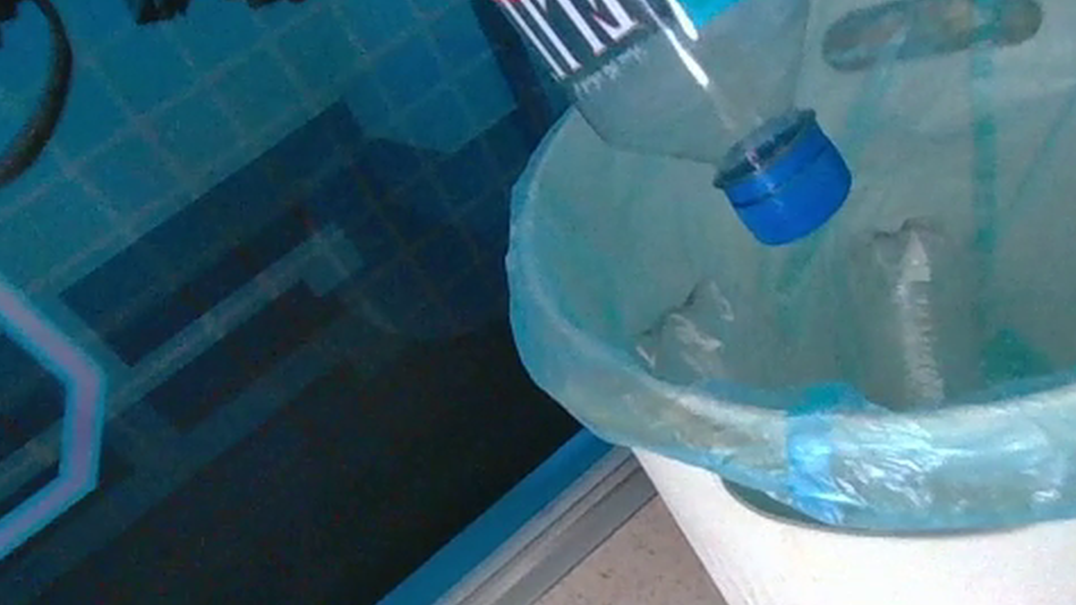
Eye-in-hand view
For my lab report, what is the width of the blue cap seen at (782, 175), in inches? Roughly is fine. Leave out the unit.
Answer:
1
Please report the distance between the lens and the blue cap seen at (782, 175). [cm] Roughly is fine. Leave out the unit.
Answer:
22
